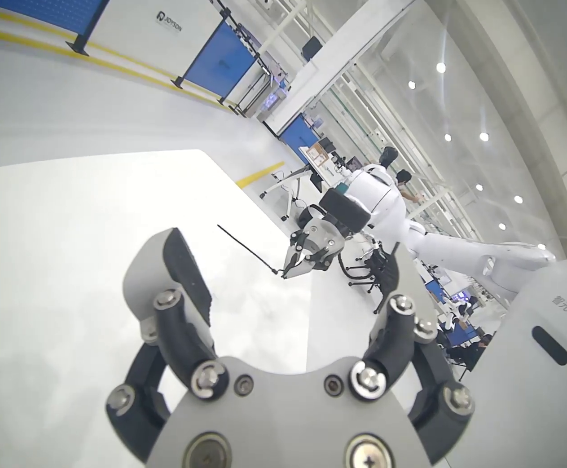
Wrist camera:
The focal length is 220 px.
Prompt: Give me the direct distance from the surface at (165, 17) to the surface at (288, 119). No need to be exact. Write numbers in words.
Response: three hundred twelve centimetres

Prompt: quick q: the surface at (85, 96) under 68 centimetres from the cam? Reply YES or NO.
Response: NO

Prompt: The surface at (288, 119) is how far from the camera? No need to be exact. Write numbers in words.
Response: four hundred eighty-one centimetres

